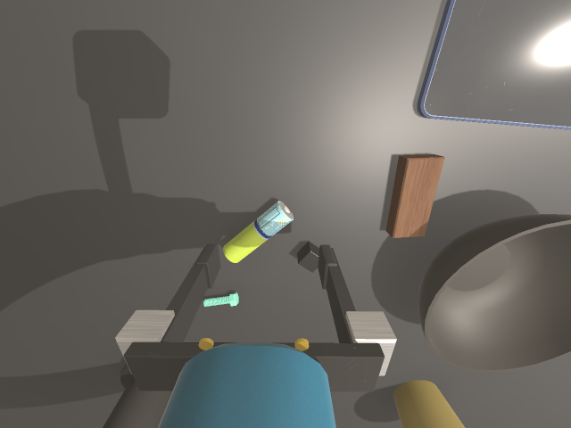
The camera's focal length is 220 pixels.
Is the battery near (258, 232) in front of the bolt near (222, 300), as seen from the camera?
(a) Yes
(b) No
a
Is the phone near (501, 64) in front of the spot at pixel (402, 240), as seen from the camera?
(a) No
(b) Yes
b
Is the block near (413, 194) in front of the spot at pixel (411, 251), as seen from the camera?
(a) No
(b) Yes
b
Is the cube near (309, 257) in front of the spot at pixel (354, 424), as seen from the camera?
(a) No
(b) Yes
b
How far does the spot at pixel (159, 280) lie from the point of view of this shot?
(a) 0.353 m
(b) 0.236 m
b
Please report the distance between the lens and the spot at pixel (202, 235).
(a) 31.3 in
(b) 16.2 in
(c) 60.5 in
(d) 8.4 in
d
